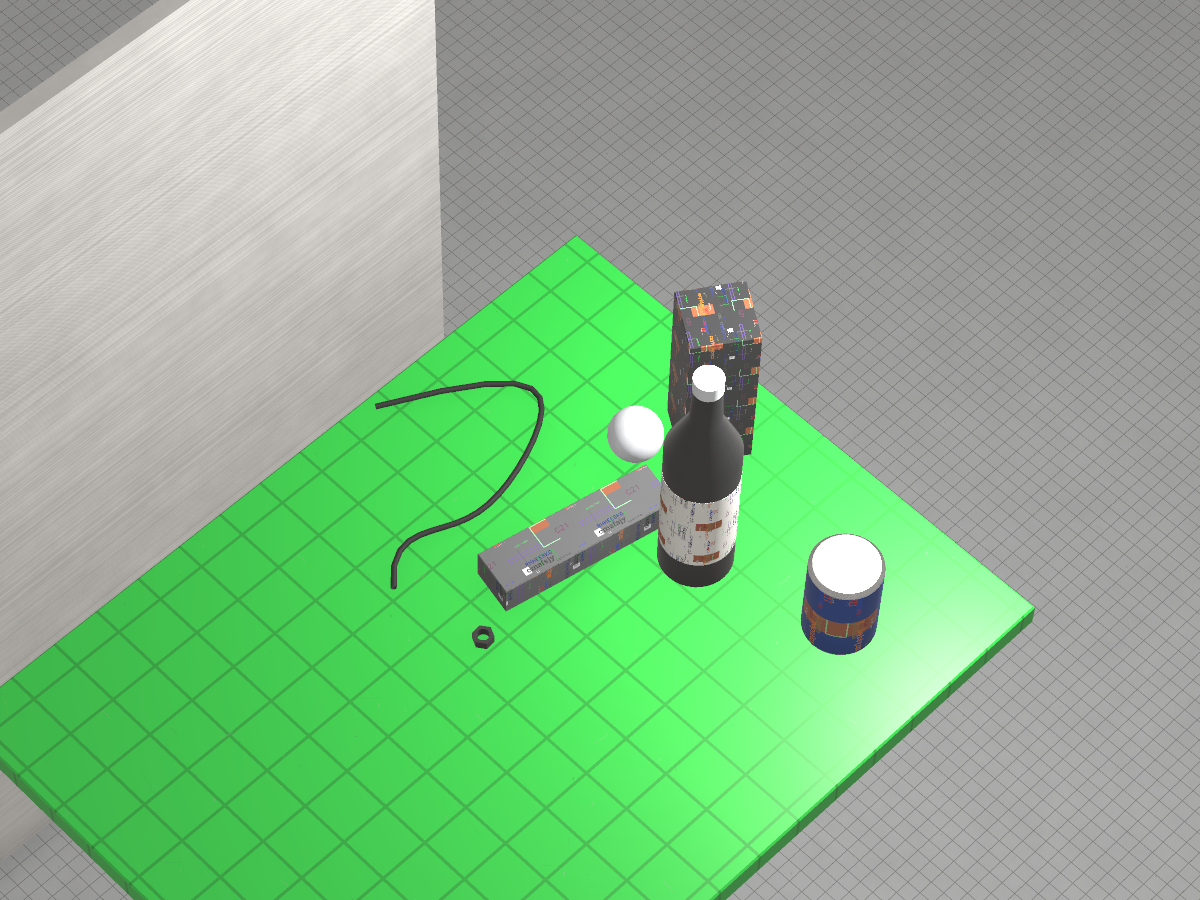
Out of point (851, 187) and the ball located at (635, 434), which one is the farther away?
Options: point (851, 187) | the ball located at (635, 434)
point (851, 187)
How far are the nut located at (481, 631) and the ball located at (635, 434) from each other?
Options: 0.8 ft | 1.7 ft | 3.4 ft | 0.4 ft
0.8 ft
the bottle located at (700, 487) vs point (1063, 452), which is further away
Options: the bottle located at (700, 487) | point (1063, 452)
point (1063, 452)
between point (579, 515) and point (1095, 895) which is further from camera
Options: point (1095, 895) | point (579, 515)
point (1095, 895)
Range to the nut located at (481, 631)?
Options: 11.6 ft | 7.0 ft | 4.2 ft | 2.5 ft
11.6 ft
